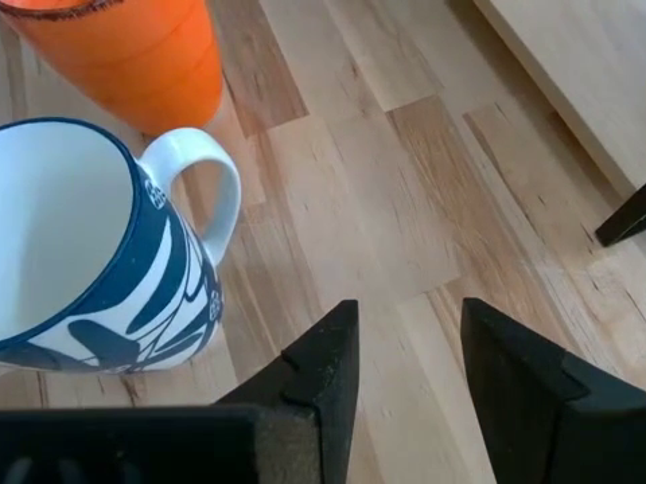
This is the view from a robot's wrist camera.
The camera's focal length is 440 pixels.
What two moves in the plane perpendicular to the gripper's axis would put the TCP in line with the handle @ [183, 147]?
0.080 m to the left, then 0.033 m up

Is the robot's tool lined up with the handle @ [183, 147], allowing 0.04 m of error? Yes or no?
no

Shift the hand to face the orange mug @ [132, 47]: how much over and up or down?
0.123 m to the left, then 0.071 m up

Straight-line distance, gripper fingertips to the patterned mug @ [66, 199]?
0.148 m

